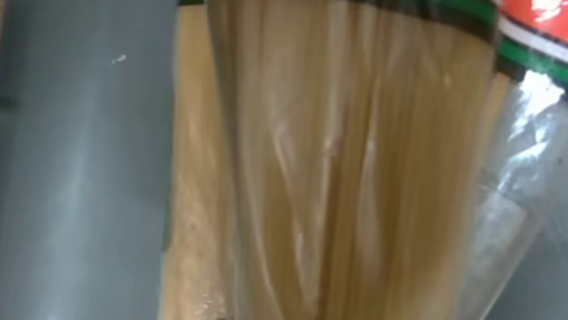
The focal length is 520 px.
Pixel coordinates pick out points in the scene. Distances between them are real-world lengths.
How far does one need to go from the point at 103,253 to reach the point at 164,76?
45mm

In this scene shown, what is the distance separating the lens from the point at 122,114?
4.85 inches

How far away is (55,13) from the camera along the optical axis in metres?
0.118

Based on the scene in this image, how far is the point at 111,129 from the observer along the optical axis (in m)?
0.124

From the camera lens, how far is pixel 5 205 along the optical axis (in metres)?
0.125

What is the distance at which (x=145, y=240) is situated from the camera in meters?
0.125

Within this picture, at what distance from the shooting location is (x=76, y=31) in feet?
0.395

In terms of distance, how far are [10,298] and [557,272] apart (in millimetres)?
126

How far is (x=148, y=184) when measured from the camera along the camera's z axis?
123mm

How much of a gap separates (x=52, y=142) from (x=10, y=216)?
0.020 meters

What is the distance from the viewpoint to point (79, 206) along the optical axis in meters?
0.128

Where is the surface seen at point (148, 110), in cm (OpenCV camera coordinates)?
(-3.1, -1.1, 12.1)

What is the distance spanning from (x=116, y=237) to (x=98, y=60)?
0.041 m

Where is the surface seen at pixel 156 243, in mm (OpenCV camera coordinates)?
(-30, 20, 124)

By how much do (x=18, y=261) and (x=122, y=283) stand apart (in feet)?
0.084

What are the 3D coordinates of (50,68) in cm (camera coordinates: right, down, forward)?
(-5.2, -2.0, 12.1)

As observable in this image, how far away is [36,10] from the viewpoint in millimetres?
116
